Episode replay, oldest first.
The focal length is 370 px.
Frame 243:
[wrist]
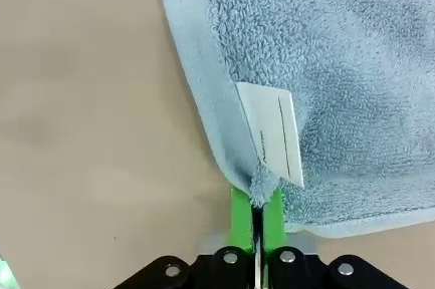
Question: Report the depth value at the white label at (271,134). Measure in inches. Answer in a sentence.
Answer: Its depth is about 5.3 in.

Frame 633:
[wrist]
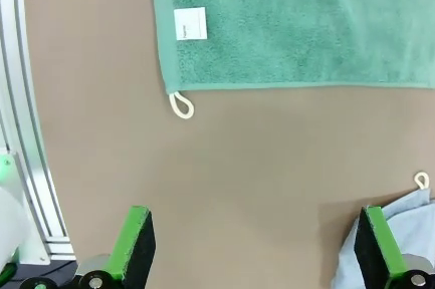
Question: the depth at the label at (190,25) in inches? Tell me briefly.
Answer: Roughly 13.7 in from the viewpoint.

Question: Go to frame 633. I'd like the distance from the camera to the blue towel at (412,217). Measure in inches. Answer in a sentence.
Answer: The camera is 19.2 in from the blue towel at (412,217).

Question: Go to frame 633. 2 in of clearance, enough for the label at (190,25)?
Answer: yes

